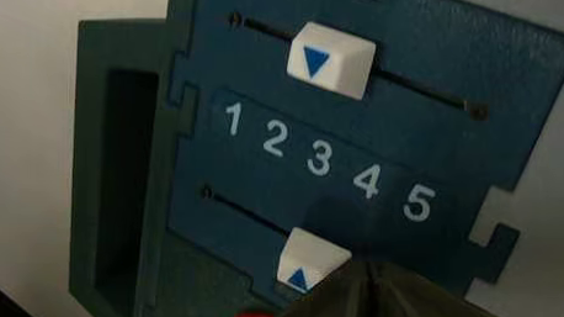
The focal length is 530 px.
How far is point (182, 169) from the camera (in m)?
0.17
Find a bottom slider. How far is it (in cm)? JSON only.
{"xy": [313, 262], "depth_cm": 14.5}
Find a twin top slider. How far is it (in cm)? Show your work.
Pixel: (329, 64)
Opposite edges: (290, 46), (370, 72)
Size in pixels = √((370 - 290)² + (72 - 46)²) = 84 px
True size ≈ 2.0 cm
Distance from the camera = focal length · true size / size in pixels = 530 · 2.0 / 84 = 12.6 cm
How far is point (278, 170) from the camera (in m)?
0.15
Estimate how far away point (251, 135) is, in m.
0.15
